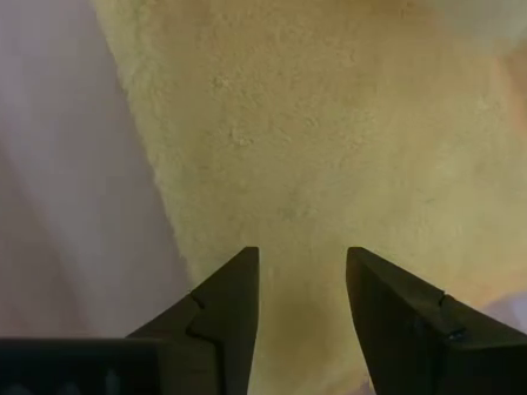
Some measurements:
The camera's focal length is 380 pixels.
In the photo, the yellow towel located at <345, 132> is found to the right of the gripper.
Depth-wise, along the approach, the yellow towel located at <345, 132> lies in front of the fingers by 4 cm.
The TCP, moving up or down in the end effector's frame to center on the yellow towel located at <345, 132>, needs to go 3 cm up.
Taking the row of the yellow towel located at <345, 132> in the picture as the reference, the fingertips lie below it.
